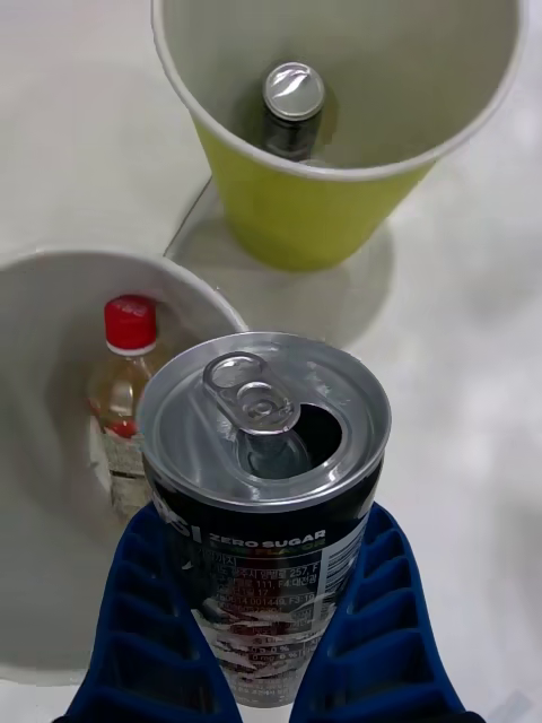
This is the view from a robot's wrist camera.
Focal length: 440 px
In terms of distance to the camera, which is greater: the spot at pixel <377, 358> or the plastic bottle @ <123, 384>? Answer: The spot at pixel <377, 358>
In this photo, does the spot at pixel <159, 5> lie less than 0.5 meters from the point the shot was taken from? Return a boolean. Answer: True
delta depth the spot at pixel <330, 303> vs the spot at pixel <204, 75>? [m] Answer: 0.124 meters
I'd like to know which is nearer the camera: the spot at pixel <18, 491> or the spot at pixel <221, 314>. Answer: The spot at pixel <221, 314>
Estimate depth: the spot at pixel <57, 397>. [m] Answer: 0.366 meters
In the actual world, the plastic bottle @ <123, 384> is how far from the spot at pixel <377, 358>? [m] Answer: 0.263 meters
